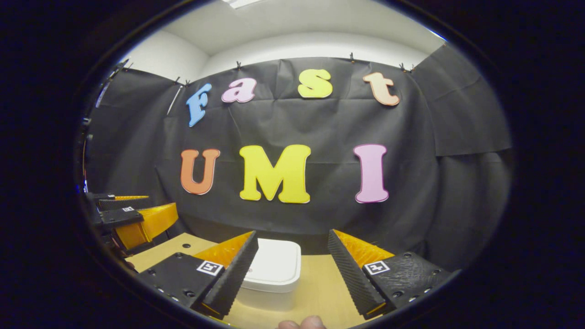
How far into the scene is pixel (332,154), counting from the camera? I need it in centimeters.

64.5

How far into the scene is pixel (296,152), counting from the camera? I need it in centimeters.

67.1

How far into the scene is pixel (312,220), counting from the camera? I need it in centimeters.

63.1

How far into the scene is pixel (194,120), counting from the camera? I need it in centimeters.

75.2

